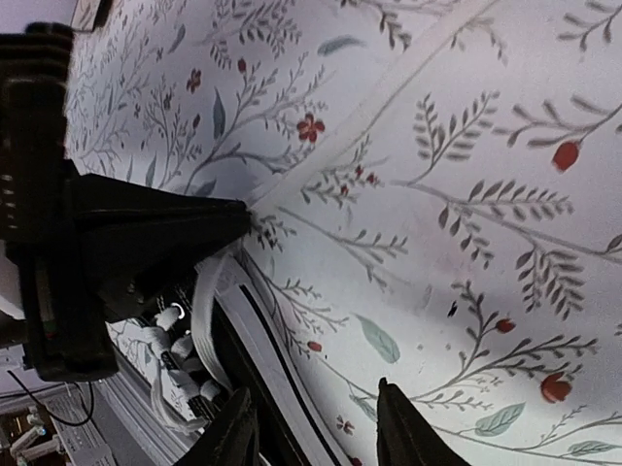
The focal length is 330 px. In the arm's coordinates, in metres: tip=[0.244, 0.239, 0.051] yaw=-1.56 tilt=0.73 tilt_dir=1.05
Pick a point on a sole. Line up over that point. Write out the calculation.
Sole: at (262, 359)
Going straight down, the gripper lands at: (382, 348)
Offset right in the picture: about -0.056 m
Offset up in the picture: about -0.015 m
Picture right, in the arm's axes = (cos(yaw), sin(yaw)) = (cos(-1.56), sin(-1.56)) = (0.011, -1.000)
Picture up, in the arm's axes = (-sin(yaw), cos(yaw)) = (1.000, 0.011)
Move = offset right * picture right + offset up * picture up = -0.056 * (0.011, -1.000) + (-0.015) * (1.000, 0.011) = (-0.016, 0.056) m
Target = tip + move = (0.244, 0.239) + (-0.016, 0.056) = (0.228, 0.295) m
Length of the move = sqrt((-0.016)^2 + 0.056^2) = 0.058 m
Lined up before the move (within 0.02 m)? 0.058 >= 0.02, so no
